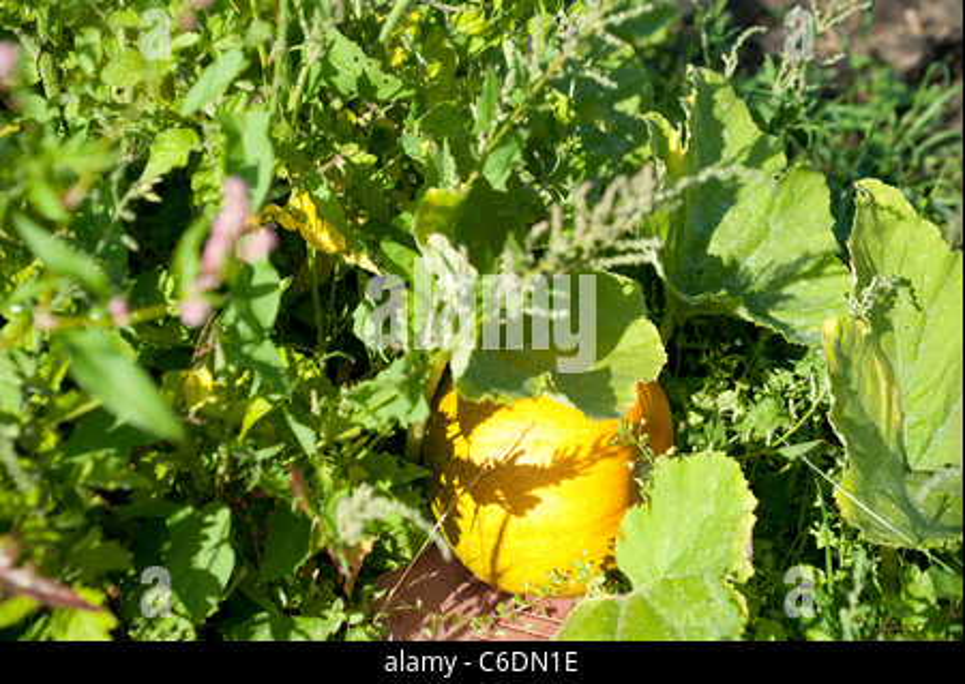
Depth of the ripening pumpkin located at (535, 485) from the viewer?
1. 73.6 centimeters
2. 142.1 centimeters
2
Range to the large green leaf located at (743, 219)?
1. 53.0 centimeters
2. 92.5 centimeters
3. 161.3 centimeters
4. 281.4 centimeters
3
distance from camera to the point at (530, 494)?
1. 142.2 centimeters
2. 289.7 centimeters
1
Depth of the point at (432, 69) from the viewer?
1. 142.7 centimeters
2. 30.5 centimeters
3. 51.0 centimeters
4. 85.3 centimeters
1
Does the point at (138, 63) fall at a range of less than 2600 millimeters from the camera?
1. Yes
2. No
1
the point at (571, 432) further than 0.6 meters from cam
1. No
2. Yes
2
